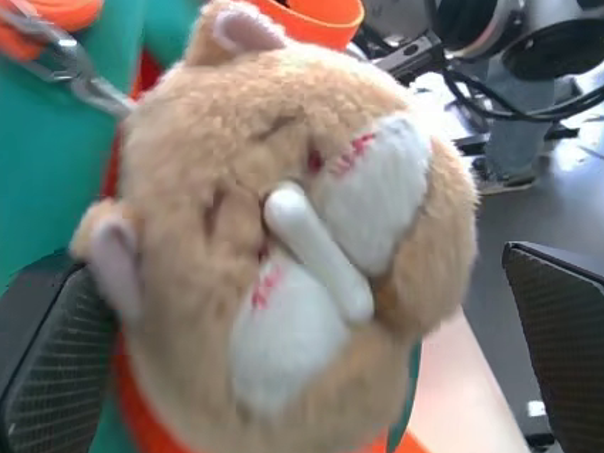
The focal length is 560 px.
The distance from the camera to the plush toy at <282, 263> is 9 cm.
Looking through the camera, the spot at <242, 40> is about 10 cm away.
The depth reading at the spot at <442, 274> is 9 cm.
